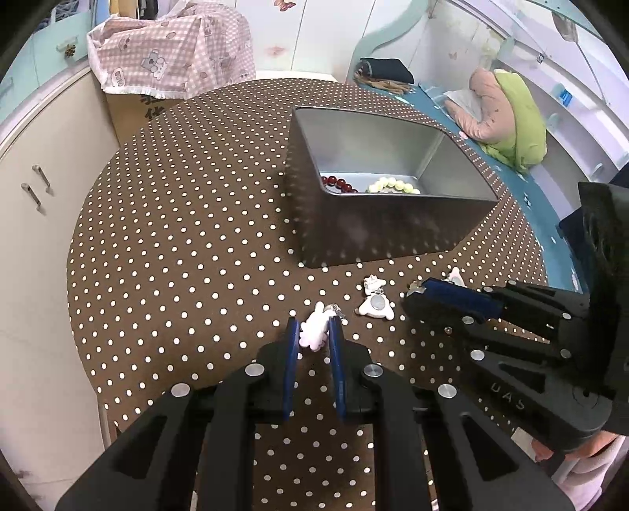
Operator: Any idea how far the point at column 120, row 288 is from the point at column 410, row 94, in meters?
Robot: 1.720 m
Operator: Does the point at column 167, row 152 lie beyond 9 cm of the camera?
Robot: Yes
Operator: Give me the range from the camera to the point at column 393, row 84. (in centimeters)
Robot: 110.5 cm
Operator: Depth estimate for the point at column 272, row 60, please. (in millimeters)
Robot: 1110 mm
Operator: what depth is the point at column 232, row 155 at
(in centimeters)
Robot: 21.1 cm
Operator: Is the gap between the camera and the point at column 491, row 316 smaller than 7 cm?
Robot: No
